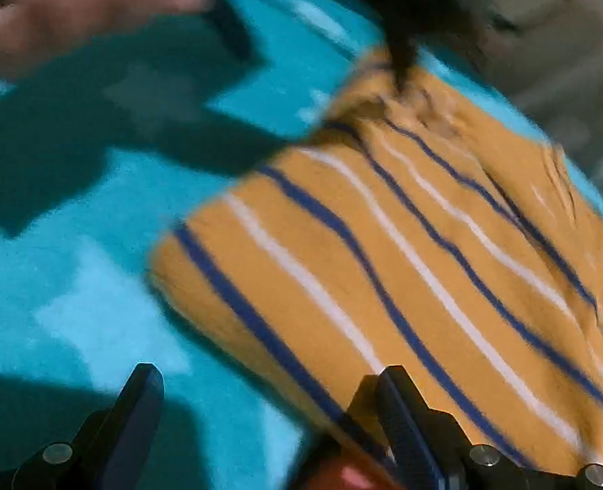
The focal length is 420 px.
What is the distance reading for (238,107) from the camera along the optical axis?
0.201 meters

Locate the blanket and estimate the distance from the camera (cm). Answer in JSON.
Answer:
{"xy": [60, 324], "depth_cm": 11.9}

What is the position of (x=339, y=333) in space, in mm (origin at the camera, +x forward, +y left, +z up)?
(125, -12, -27)

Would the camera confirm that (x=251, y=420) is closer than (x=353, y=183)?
Yes

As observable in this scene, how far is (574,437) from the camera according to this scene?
0.401 feet

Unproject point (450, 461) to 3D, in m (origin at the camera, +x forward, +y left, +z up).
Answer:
(0.072, -0.031, -0.043)

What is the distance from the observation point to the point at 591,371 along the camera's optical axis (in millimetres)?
131

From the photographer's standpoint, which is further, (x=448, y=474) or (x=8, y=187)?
(x=8, y=187)

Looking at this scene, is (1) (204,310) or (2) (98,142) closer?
(1) (204,310)

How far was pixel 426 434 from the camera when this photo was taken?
0.082m

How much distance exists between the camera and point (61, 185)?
0.474 feet

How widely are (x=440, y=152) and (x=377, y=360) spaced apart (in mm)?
110

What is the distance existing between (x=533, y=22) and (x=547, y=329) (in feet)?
1.109

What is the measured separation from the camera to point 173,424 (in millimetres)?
117

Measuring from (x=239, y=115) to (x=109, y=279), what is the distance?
0.107m

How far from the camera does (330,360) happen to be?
121 millimetres

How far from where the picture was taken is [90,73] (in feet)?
0.591

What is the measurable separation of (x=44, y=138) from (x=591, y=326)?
10.61 inches
